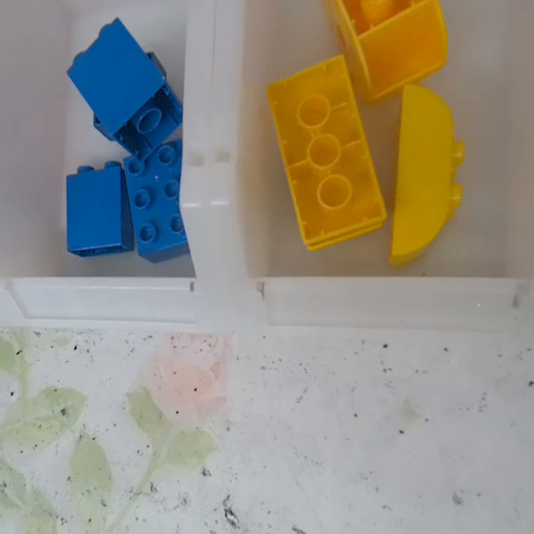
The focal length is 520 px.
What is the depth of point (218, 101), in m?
0.185
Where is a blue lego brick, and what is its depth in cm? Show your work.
Position in the image: (100, 229)
Endpoints: (90, 167), (102, 254)
Apparent size = sqrt((102 - 90)^2 + (254 - 167)^2) = 88 px
Actual size ≈ 4.3 cm
Distance from the camera = focal length * actual size / apparent size = 520 * 4.3 / 88 = 25.4 cm
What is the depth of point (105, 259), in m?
0.283
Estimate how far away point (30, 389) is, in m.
0.296
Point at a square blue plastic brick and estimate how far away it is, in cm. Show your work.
Position in the image: (115, 72)
Endpoints: (93, 113), (160, 65)
Apparent size = sqrt((160 - 93)^2 + (113 - 65)^2) = 82 px
Actual size ≈ 3.4 cm
Distance from the camera = focal length * actual size / apparent size = 520 * 3.4 / 82 = 21.6 cm
